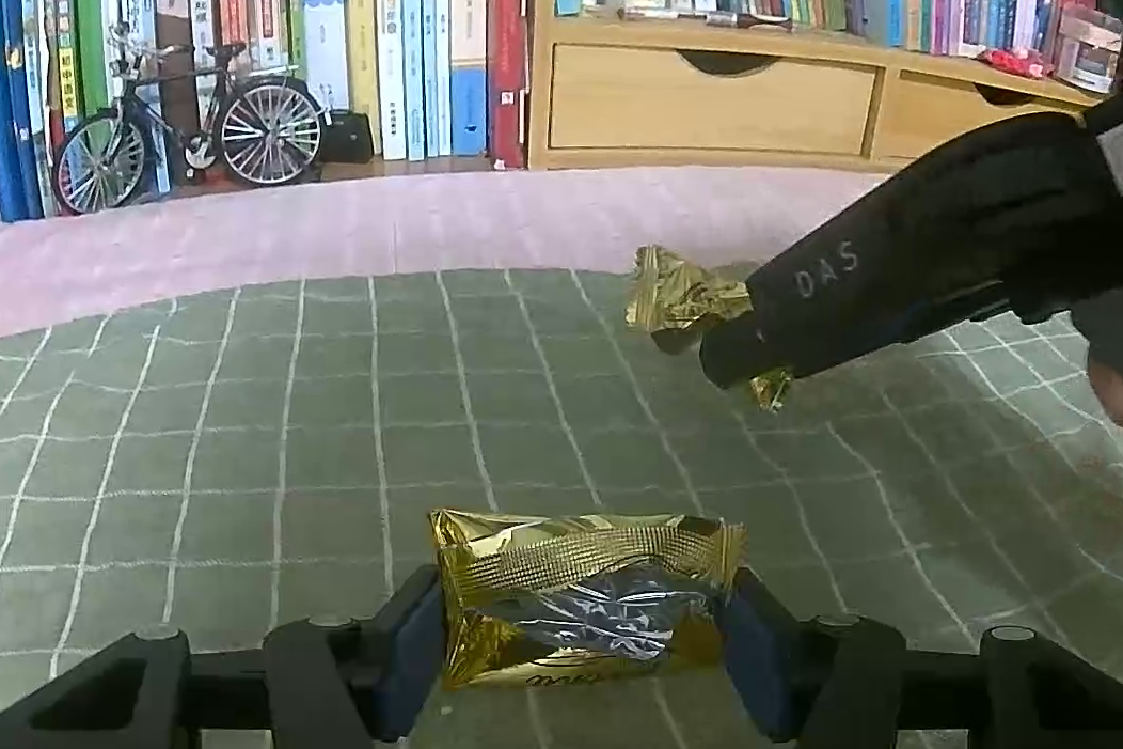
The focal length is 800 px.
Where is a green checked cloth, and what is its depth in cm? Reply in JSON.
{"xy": [241, 463], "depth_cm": 22.8}
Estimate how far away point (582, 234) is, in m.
0.39
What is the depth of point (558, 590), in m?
0.14
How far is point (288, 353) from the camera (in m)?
0.28
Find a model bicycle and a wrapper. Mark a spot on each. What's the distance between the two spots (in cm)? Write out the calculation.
Model bicycle: at (259, 125), depth ≈ 43.0 cm
Wrapper: at (585, 597), depth ≈ 13.4 cm
Difference across the image ≈ 27.7 cm
Depth difference = 43.0 - 13.4 = 29.6 cm
Total distance = √(difference across the image² + depth difference²) = √(27.7² + 29.6²) = 40.5 cm
